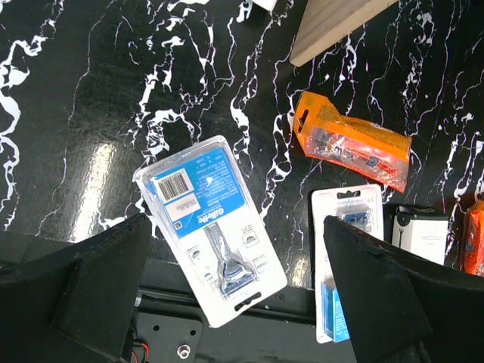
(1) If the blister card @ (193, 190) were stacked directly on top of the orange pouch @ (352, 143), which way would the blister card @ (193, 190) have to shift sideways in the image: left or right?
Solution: Right
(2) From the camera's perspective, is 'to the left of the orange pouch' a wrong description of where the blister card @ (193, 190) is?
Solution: No
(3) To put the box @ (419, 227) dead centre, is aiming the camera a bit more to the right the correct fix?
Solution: Yes
